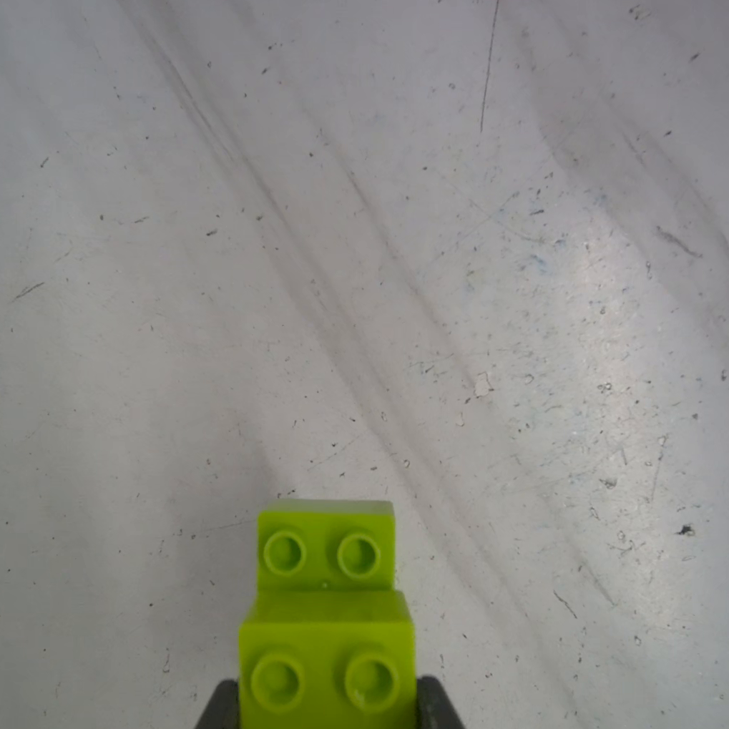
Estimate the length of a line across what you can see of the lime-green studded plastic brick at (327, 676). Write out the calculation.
True size ≈ 3.0 cm
Endpoints: (240, 677), (414, 676)
Size in pixels = √((414 - 240)² + (677 - 676)²) = 174 px
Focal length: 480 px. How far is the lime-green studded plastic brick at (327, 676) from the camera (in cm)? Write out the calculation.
Distance = focal length · true size / size in pixels = 480 · 3.0 / 174 = 8.3 cm
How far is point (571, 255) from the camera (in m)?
0.189
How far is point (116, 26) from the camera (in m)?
0.198
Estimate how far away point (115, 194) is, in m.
0.201
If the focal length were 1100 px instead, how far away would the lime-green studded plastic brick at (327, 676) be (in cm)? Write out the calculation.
Distance = focal length · true size / size in pixels = 1100 · 3.0 / 174 = 19.0 cm
